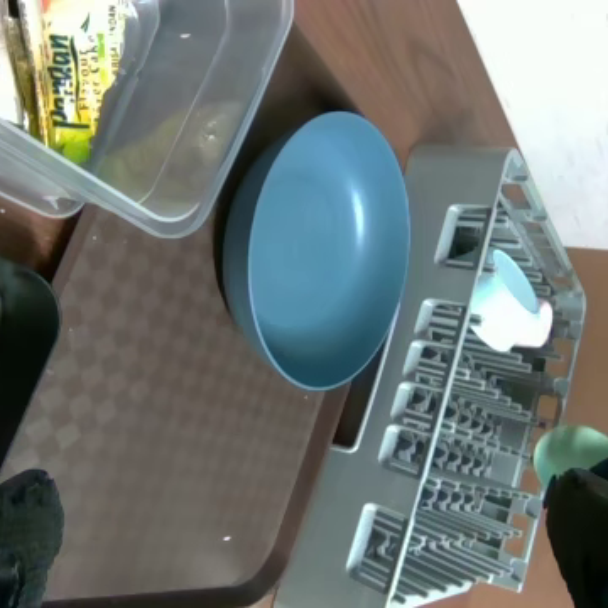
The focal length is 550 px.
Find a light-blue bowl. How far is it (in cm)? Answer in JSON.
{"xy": [318, 225], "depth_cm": 44.7}
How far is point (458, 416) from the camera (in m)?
0.71
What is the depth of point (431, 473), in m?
0.68
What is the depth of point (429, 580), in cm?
61.3
